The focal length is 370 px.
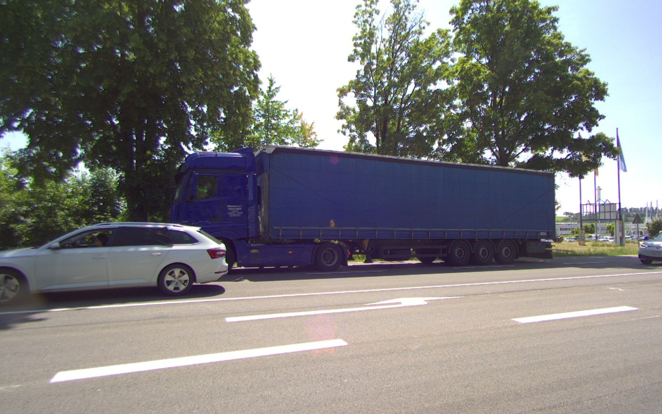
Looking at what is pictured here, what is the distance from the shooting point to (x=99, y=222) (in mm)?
19103

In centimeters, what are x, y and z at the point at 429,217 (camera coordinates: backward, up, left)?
(-1457, -38, -387)

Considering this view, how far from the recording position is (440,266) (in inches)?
537

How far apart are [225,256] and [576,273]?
10536 mm

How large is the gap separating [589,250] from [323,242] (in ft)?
69.3

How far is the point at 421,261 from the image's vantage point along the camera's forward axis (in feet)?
50.8

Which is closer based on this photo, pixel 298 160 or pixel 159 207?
pixel 298 160

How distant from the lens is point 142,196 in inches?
635

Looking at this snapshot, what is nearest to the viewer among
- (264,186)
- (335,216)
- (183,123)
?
(264,186)

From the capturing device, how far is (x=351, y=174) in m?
13.3

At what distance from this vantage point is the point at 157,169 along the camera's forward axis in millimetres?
17248

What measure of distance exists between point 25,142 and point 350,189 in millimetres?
12176

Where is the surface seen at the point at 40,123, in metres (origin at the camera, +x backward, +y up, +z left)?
(-14.47, 3.07, 11.06)

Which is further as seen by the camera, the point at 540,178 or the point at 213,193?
the point at 540,178

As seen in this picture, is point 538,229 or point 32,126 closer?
point 32,126

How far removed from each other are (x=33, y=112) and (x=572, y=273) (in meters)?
19.5

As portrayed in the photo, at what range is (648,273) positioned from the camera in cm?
1152

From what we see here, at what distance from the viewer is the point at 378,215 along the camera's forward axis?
537 inches

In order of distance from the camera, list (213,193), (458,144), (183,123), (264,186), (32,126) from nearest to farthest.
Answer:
(213,193), (264,186), (32,126), (183,123), (458,144)

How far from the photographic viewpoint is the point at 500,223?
1611 cm

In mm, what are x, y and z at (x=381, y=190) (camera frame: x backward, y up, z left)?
(-13753, 578, -1864)

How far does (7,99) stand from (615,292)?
17.9 meters

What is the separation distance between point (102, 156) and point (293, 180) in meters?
8.40
